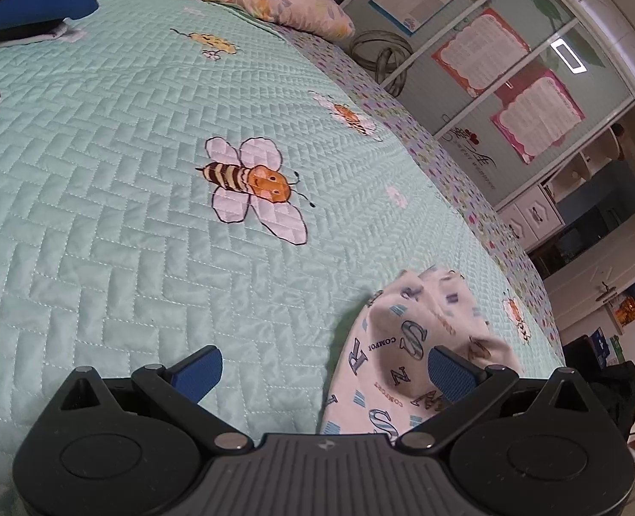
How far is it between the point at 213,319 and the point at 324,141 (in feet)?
1.123

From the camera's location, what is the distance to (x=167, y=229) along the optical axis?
0.194 m

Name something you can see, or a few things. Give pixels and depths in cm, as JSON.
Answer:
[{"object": "quilted bed", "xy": [130, 242], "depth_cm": 17.0}, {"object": "garment", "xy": [407, 345], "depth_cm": 23.9}]

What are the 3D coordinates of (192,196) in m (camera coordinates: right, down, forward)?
(-0.094, -0.047, 0.225)

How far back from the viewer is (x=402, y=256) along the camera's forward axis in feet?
1.285

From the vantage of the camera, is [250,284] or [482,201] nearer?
[250,284]

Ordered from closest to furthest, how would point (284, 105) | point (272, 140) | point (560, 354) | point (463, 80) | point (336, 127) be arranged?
point (272, 140) < point (284, 105) < point (336, 127) < point (560, 354) < point (463, 80)

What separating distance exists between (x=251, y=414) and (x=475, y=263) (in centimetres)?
59.1

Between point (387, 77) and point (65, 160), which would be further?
point (387, 77)

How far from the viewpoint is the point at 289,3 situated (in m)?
0.839

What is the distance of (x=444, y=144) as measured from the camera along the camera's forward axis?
6.875ft

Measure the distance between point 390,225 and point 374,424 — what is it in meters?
0.279

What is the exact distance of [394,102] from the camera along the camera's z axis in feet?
4.170

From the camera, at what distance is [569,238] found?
3.510 m

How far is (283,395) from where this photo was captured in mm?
180

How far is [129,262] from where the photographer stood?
0.163 m

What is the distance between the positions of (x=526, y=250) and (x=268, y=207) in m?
2.484

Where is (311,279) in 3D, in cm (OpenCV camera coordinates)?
(-0.5, 1.8, 25.7)
